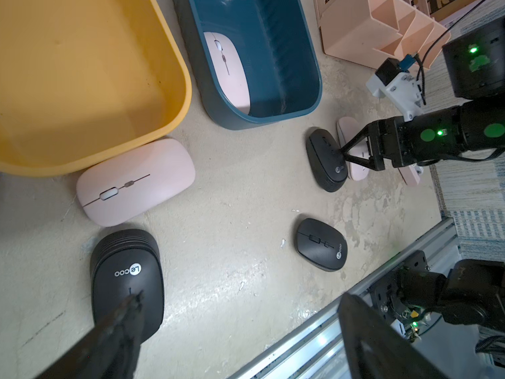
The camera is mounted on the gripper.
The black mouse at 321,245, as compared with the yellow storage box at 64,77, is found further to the right in the image.
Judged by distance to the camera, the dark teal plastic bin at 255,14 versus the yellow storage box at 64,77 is farther.
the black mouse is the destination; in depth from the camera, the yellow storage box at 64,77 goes farther
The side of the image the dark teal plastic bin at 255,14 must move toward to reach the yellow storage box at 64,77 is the left.
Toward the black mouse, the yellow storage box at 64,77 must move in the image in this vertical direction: down.
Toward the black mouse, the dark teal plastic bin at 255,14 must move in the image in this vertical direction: down.
